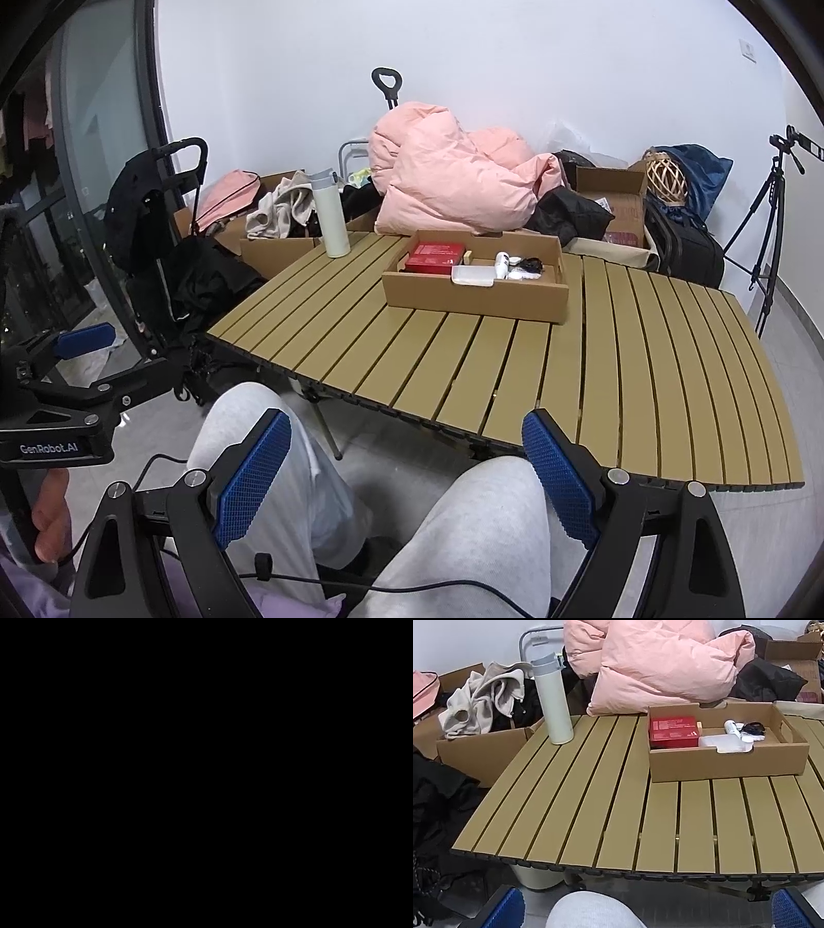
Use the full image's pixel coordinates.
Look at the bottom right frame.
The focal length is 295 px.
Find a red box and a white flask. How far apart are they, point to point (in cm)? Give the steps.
Red box: at (673, 731), depth ≈ 61.4 cm
White flask: at (552, 700), depth ≈ 62.3 cm
Difference in the image plane ≈ 28.6 cm
Depth difference = 62.3 − 61.4 = 0.9 cm
Total distance = √(difference in the image plane² + depth difference²) = √(28.6² + 0.9²) = 28.6 cm
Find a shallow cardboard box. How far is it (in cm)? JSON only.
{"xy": [745, 767], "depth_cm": 52.1}
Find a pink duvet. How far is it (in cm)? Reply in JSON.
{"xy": [654, 652], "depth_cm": 68.6}
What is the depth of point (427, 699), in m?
1.03
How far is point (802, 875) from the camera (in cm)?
36.7
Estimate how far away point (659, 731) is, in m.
0.62
